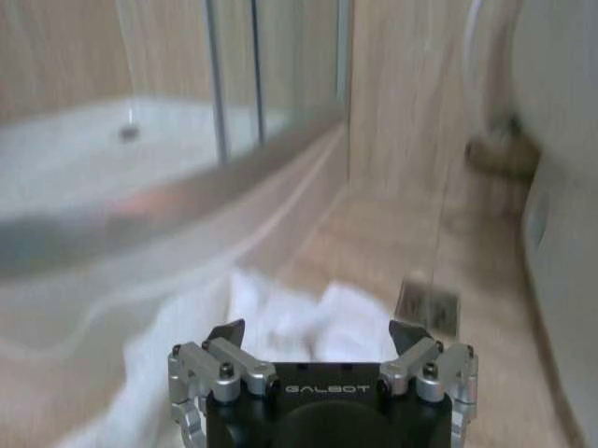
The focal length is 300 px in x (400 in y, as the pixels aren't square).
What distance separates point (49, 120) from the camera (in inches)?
37.78

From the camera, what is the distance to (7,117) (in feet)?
2.876

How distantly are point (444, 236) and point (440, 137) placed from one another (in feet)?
0.607

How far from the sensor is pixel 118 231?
40.9cm

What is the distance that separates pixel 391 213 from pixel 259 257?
0.361 m

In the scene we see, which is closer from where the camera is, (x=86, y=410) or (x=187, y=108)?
(x=86, y=410)

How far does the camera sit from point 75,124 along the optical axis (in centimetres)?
99.4

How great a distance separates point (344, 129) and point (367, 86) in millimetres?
100

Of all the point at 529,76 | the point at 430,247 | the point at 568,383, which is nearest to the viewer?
the point at 568,383

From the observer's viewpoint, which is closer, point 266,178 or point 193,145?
point 266,178

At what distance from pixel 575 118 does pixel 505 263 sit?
0.288m

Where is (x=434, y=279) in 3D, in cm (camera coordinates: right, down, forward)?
(25.5, 7.3, 57.8)

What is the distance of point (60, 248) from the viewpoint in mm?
386

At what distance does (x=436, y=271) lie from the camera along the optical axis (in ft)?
1.952

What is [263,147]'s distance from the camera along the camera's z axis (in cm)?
54.3

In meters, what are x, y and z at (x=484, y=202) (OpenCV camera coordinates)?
(0.441, -0.048, 0.725)

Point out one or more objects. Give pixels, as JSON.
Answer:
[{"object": "towel", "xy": [280, 328]}]

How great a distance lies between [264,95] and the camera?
527mm
